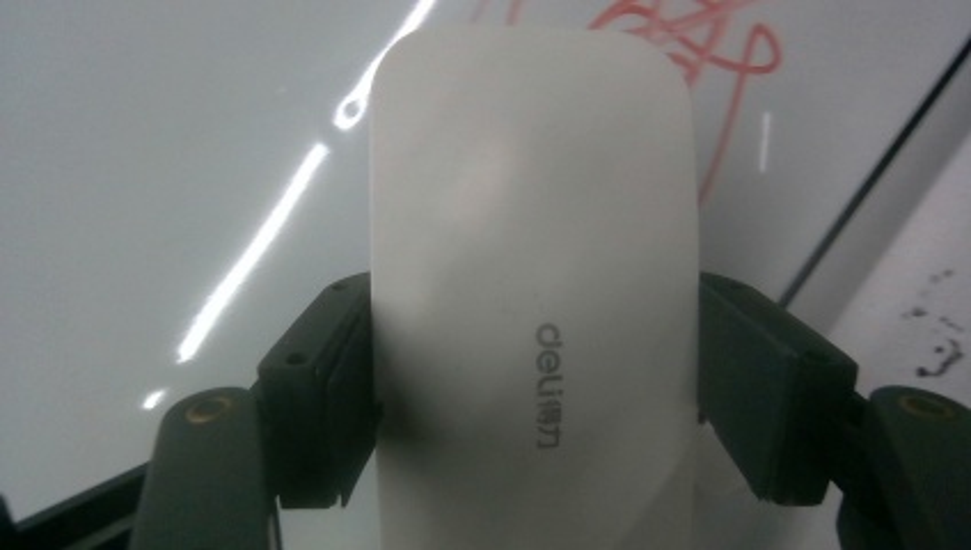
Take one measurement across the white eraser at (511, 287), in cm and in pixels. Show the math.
True size ≈ 5.8 cm
Edges: (372, 287), (697, 287)
Size in the image = 697 − 372 = 325 px
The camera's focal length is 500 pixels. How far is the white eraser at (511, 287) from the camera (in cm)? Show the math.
Distance from the camera = focal length × true size / size in the image = 500 × 5.8 / 325 = 8.9 cm
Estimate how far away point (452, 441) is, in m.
0.087
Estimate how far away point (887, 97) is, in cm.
12.7
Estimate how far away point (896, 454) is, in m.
0.054
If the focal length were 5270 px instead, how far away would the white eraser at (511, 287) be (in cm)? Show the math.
Distance from the camera = focal length × true size / size in the image = 5270 × 5.8 / 325 = 94.0 cm
